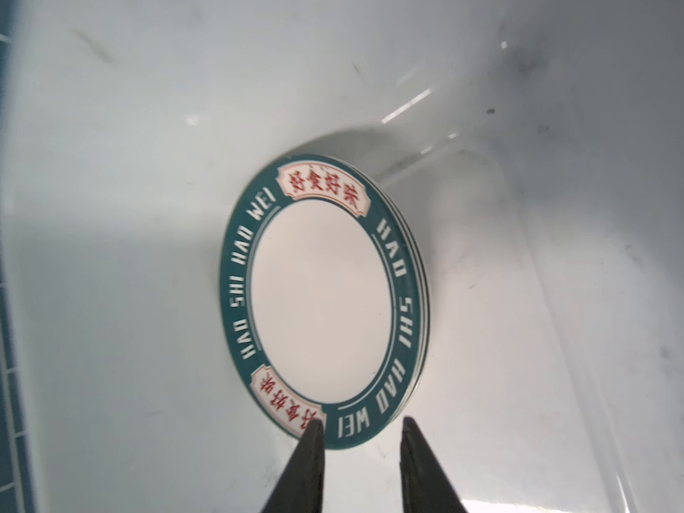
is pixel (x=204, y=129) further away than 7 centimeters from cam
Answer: Yes
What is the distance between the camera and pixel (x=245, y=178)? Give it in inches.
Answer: About 8.2 inches
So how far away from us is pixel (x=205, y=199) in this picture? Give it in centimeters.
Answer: About 21.9 centimeters
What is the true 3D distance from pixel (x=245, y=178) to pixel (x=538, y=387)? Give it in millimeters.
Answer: About 210 millimeters
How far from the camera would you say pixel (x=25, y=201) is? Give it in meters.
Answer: About 0.169 meters
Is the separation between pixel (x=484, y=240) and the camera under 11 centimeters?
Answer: No
